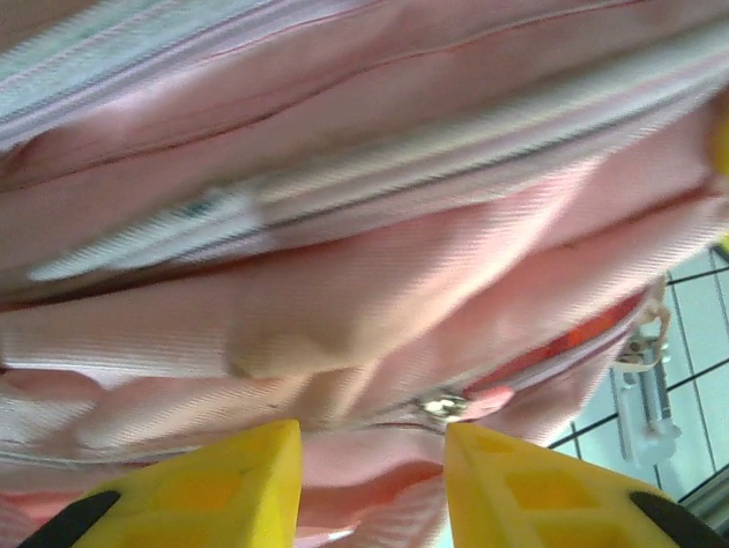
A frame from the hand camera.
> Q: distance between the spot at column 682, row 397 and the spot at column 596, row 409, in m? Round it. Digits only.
0.14
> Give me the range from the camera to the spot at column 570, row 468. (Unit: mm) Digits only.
71
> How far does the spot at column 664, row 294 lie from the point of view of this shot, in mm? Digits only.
467
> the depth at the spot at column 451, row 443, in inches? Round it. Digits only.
3
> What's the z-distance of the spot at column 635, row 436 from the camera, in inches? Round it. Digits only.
15
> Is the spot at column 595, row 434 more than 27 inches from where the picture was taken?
No
